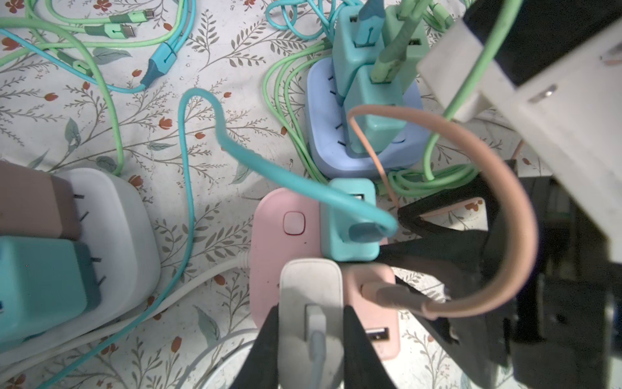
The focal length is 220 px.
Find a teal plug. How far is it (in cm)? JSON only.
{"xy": [370, 19], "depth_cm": 12.1}
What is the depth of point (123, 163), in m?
0.174
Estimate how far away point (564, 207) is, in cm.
8.2
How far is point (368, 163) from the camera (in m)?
0.174
